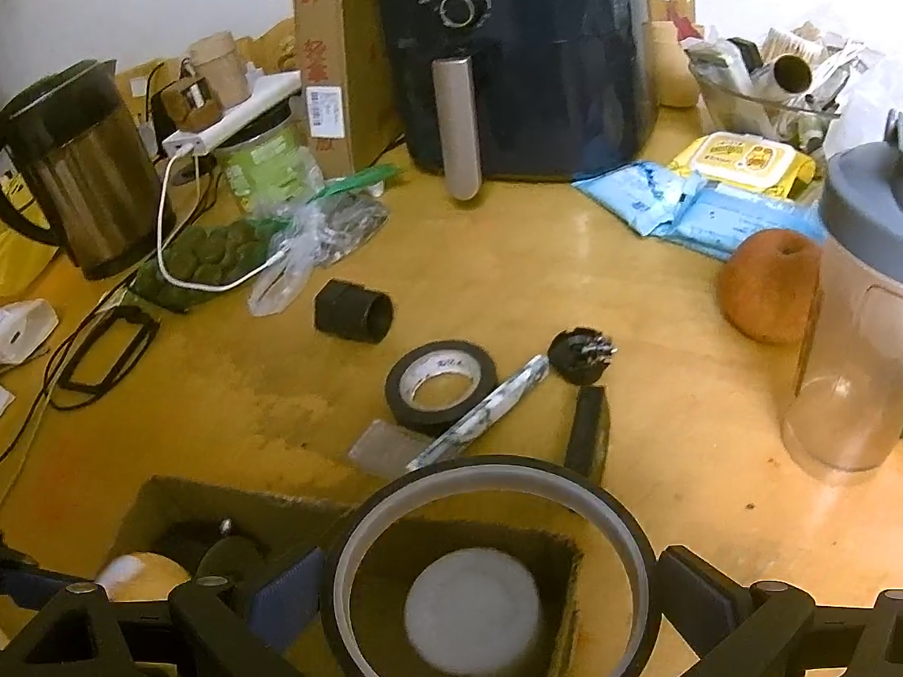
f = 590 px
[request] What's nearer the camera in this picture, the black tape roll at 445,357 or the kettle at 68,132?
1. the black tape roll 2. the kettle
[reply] 1
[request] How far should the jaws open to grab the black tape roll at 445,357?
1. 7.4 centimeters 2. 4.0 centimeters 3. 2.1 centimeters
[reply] 1
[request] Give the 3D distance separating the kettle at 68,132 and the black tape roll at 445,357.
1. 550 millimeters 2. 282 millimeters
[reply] 1
